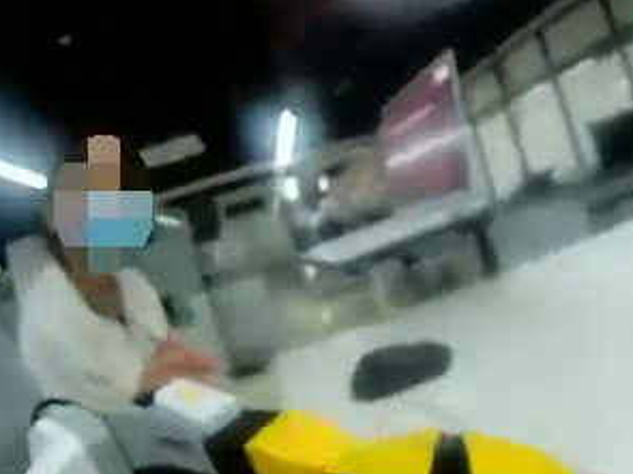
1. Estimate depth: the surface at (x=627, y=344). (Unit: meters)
0.289
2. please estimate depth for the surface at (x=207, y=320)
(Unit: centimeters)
386.3
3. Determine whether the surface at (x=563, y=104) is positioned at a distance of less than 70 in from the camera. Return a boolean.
false
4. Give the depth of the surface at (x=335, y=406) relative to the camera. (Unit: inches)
15.7
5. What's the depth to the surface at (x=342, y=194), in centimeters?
513.9
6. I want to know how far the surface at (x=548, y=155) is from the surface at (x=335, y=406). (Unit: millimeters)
4564
